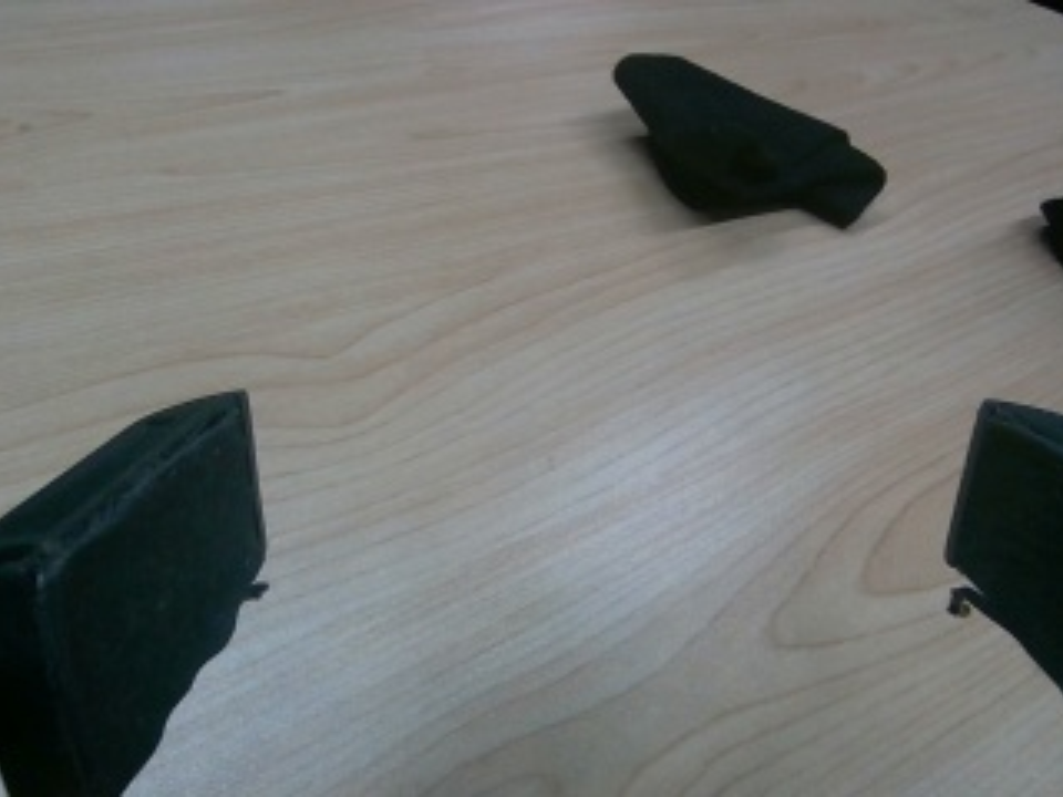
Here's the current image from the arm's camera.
Along whichever side is longest, how long is the small black cloth at (752, 157)? Answer in a sentence. Answer: It's about 9.1 cm long.
